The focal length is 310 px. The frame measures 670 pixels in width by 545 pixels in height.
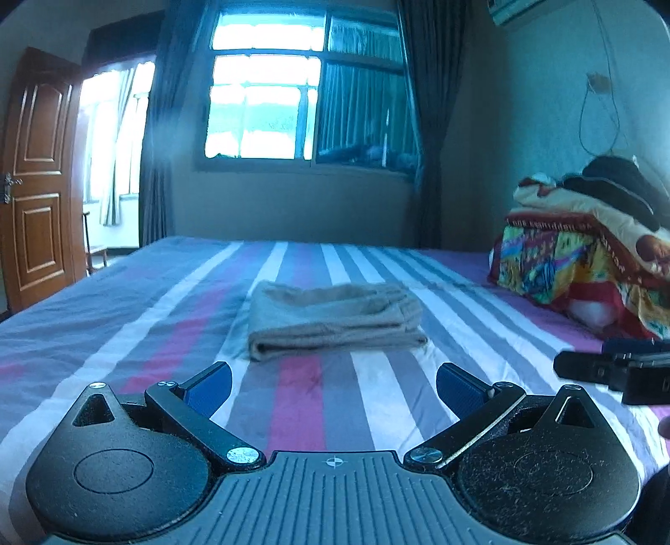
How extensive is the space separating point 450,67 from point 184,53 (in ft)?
6.447

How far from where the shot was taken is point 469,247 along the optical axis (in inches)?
87.75

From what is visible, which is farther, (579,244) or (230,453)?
(579,244)

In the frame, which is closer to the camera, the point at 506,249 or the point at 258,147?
the point at 506,249

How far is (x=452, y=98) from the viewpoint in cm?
193.0

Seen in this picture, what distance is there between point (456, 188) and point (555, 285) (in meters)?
1.546

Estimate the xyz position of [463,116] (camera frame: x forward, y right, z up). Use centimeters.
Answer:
(201.0, 98.4, 125.3)

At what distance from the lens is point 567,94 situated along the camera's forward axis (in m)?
1.084

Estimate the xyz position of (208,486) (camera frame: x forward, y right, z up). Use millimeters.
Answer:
(48, -25, -41)

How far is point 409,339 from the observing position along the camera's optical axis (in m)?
0.569

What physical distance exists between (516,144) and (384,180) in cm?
100.0

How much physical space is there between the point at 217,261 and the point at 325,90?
177.6 centimetres

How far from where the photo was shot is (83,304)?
60.7cm

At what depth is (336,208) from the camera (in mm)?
2135

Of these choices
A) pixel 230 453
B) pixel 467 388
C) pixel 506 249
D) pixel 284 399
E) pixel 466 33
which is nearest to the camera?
pixel 230 453

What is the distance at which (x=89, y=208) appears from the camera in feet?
8.808

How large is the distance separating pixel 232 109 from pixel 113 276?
1.740m

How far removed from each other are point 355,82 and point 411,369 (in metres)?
2.396

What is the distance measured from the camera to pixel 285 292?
0.666 meters

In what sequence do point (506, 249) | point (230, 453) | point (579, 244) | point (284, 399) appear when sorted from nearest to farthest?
point (230, 453) < point (284, 399) < point (579, 244) < point (506, 249)

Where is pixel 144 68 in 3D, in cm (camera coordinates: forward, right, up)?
(248.8, -225.9, 248.3)

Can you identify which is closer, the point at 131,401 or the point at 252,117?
the point at 131,401

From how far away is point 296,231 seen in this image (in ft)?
6.870
